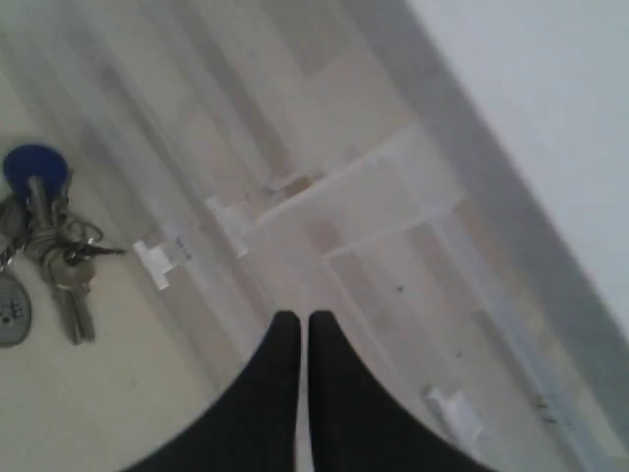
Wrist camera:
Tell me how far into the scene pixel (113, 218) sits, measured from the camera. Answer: About 0.28m.
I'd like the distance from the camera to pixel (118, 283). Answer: About 0.27m.
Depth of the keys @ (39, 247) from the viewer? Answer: About 0.25m.
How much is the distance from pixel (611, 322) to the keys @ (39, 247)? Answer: About 0.25m.
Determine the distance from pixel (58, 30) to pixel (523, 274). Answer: About 0.25m.
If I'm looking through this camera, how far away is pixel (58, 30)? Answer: About 0.25m.
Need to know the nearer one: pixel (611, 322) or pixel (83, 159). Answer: Pixel (611, 322).
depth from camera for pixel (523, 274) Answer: About 0.13m.
